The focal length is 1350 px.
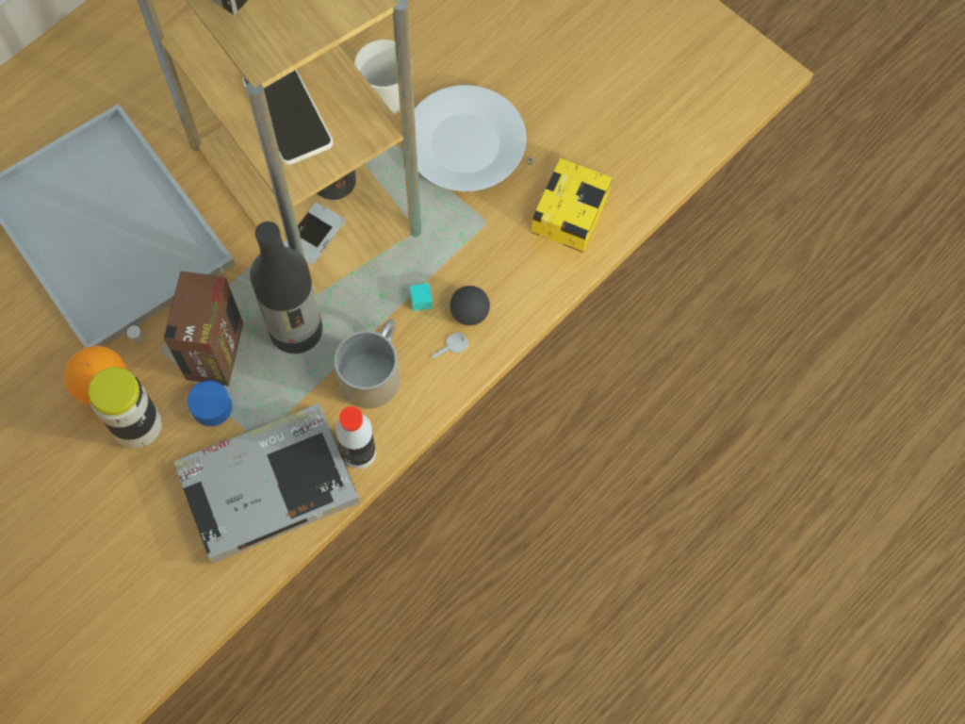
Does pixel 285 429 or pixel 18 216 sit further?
pixel 18 216

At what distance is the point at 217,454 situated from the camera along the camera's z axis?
1.806m

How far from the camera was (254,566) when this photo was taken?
5.845 ft

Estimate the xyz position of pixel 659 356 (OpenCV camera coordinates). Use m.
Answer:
(0.374, -0.011, 2.859)

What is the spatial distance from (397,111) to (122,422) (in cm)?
63.8

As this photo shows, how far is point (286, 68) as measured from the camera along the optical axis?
142.6cm

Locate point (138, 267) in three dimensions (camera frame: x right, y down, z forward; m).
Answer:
(-0.493, -0.136, 1.934)

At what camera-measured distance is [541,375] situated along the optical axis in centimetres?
284.0

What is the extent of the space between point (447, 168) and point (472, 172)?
1.50 inches

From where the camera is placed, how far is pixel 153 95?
204.1cm

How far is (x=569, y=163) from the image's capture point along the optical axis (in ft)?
6.387

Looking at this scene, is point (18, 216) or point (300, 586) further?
point (300, 586)

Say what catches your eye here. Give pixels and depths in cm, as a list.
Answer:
- box [204, 327]: 173.7 cm

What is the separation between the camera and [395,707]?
8.491 ft

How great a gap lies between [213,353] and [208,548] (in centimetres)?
25.3

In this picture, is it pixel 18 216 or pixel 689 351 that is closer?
pixel 18 216

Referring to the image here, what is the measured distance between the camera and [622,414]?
9.223ft

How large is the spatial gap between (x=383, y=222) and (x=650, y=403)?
1.036 metres
